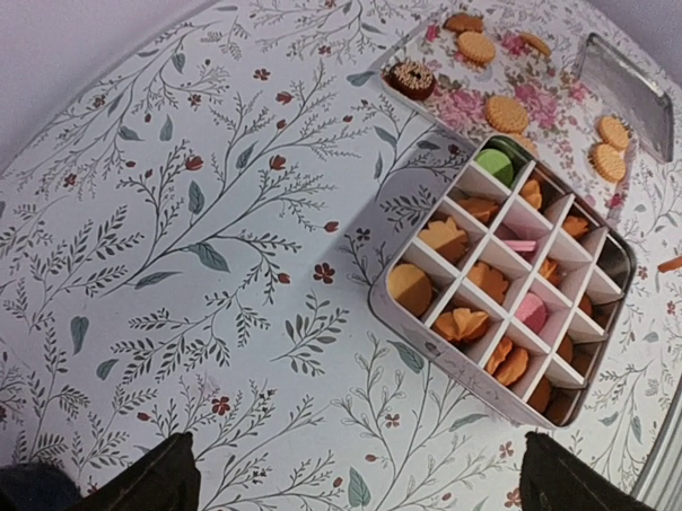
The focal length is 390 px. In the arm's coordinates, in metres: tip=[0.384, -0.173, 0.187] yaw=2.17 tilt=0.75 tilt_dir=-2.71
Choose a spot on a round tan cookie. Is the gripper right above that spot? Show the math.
Round tan cookie: at (505, 113)
Spot straight below the gripper: (320, 407)
Error right in the image ≈ 0.178 m
Error up in the image ≈ 0.275 m
Image right, in the arm's axes = (cos(yaw), sin(yaw)) = (cos(2.17), sin(2.17)) = (-0.564, 0.826)
Image up, in the arm's axes = (-sin(yaw), cos(yaw)) = (-0.826, -0.564)
Move = error right * image right + error up * image up = 0.178 * (-0.564, 0.826) + 0.275 * (-0.826, -0.564) = (-0.328, -0.008) m
Target = tip + move = (0.384, -0.173) + (-0.328, -0.008) = (0.056, -0.181) m
Distance to move = sqrt((-0.328)^2 + (-0.008)^2) = 0.328 m
Lined up (within 0.02 m)? 0.328 >= 0.02, so no
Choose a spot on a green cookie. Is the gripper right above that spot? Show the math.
Green cookie: at (492, 160)
Spot straight below the gripper: (320, 407)
Error right in the image ≈ 0.140 m
Error up in the image ≈ 0.200 m
Image right, in the arm's axes = (cos(yaw), sin(yaw)) = (cos(2.17), sin(2.17)) = (-0.564, 0.826)
Image up, in the arm's axes = (-sin(yaw), cos(yaw)) = (-0.826, -0.564)
Move = error right * image right + error up * image up = 0.140 * (-0.564, 0.826) + 0.200 * (-0.826, -0.564) = (-0.244, 0.003) m
Target = tip + move = (0.384, -0.173) + (-0.244, 0.003) = (0.140, -0.170) m
Distance to move = sqrt((-0.244)^2 + 0.003^2) = 0.244 m
Lined up (within 0.02 m)? 0.244 >= 0.02, so no
